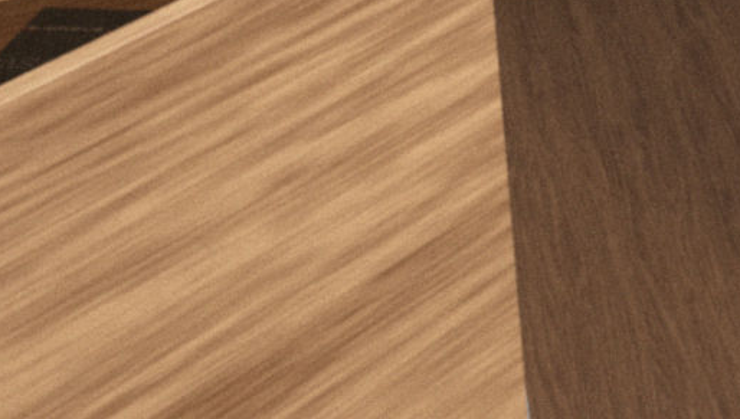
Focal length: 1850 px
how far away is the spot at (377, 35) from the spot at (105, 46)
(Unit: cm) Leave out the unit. 16.1
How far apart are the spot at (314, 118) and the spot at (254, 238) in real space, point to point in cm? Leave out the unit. 6.4
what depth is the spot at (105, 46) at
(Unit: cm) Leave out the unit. 78.6
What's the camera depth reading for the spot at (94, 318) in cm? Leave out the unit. 82.3
